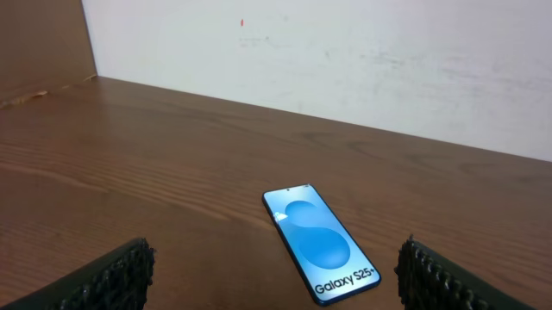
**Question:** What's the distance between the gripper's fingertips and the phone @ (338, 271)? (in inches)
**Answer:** 8 inches, roughly.

